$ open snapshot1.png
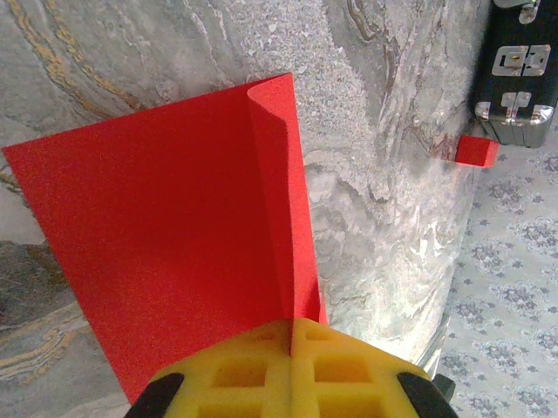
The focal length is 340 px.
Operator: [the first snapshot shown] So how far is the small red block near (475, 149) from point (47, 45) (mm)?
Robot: about 384 mm
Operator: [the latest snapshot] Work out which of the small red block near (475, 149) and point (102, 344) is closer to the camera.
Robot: point (102, 344)
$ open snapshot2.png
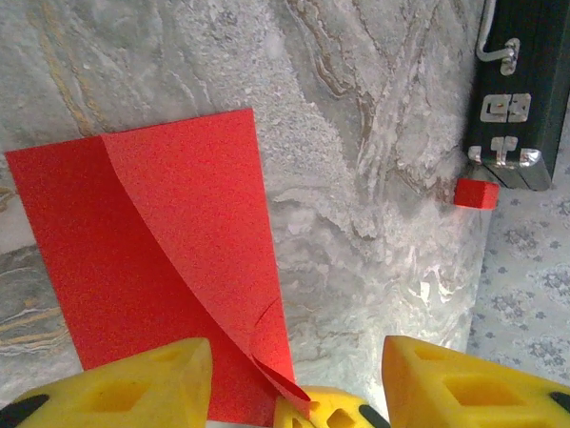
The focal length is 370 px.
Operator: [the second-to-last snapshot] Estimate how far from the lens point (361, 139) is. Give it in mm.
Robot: about 194 mm
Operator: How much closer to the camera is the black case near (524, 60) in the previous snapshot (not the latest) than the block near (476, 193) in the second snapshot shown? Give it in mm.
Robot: 82 mm
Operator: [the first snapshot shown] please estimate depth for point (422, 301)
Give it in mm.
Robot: about 430 mm
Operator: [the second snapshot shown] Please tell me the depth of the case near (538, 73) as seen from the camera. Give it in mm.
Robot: about 345 mm
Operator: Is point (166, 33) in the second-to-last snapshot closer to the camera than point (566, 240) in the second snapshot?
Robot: yep
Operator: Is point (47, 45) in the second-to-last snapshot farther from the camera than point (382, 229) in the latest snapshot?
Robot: nope
